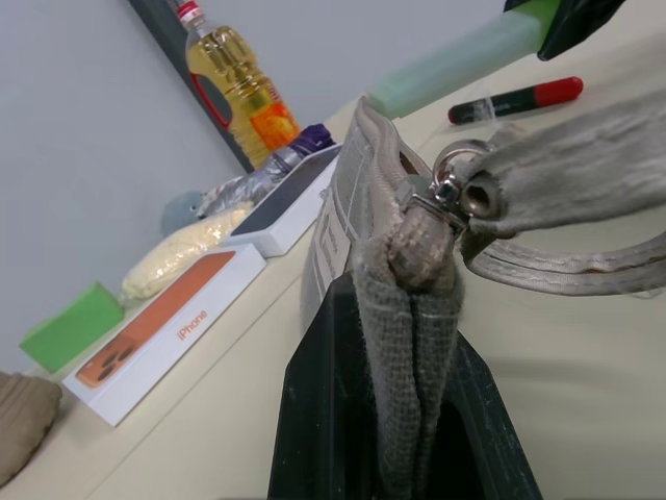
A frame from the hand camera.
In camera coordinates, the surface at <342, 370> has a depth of 64mm.
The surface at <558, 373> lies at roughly 131mm from the camera.
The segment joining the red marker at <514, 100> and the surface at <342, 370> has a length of 343mm.
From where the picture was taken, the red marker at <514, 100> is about 337mm away.
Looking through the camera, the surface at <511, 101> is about 339mm away.
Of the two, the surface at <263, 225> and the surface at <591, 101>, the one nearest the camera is the surface at <591, 101>.
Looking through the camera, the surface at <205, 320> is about 325mm away.
